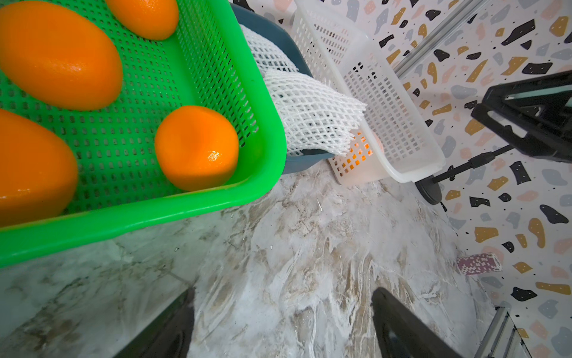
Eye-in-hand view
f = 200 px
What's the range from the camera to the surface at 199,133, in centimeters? 16.5 centimeters.
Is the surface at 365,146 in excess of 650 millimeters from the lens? No.
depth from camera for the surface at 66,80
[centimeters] 14.8 centimeters.
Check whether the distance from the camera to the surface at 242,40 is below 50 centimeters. Yes.
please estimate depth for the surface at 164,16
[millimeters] 232 millimeters.
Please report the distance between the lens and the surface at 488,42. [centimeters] 52.8 centimeters.
